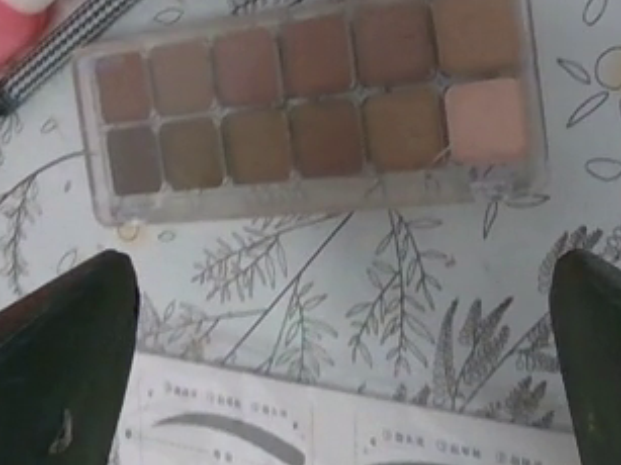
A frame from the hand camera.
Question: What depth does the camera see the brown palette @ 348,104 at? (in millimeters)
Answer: The depth is 217 mm.

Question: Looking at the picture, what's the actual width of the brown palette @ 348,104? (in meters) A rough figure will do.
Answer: 0.05 m

